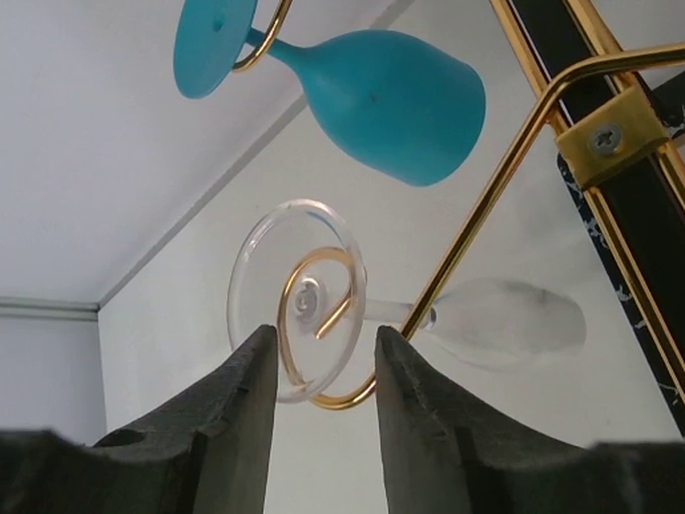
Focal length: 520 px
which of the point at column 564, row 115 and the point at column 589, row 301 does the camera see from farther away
Measured from the camera, the farther of the point at column 564, row 115 and the point at column 589, row 301 is the point at column 589, row 301.
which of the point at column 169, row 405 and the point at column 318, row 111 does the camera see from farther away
Measured from the camera, the farther of the point at column 169, row 405 and the point at column 318, row 111 is the point at column 318, row 111.
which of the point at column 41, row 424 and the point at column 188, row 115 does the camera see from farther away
Measured from the camera, the farther of the point at column 41, row 424 and the point at column 188, row 115 is the point at column 41, row 424.
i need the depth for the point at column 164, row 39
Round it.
Relative to the camera, the point at column 164, row 39 sits at a depth of 55 cm.
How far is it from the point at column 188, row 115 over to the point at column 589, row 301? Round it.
The actual distance between the point at column 188, row 115 and the point at column 589, row 301 is close to 51 cm.
